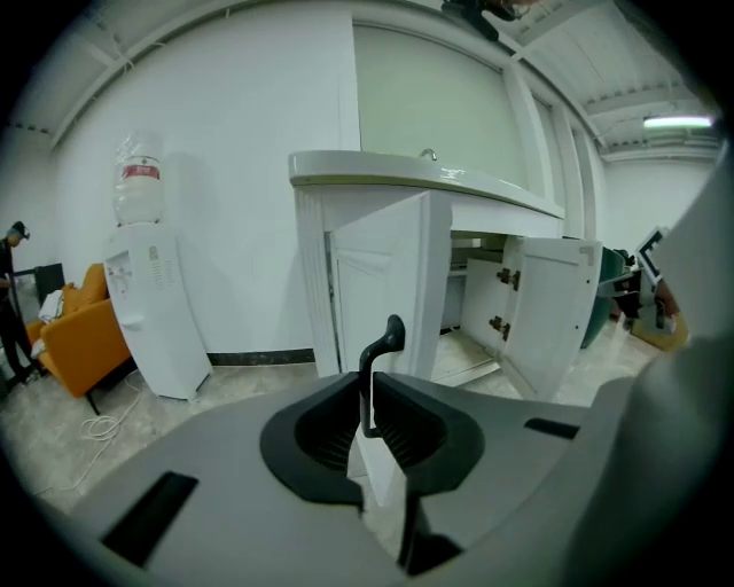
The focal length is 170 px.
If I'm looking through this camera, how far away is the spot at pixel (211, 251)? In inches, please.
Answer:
around 26.3 in
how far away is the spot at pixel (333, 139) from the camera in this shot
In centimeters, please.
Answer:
around 65.5 cm
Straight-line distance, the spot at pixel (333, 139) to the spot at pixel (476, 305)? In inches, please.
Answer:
around 39.0 in
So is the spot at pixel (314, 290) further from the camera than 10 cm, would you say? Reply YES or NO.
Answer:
YES
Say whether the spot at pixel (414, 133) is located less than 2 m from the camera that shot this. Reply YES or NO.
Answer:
YES
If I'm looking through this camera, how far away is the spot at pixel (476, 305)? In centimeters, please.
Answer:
around 64.5 cm
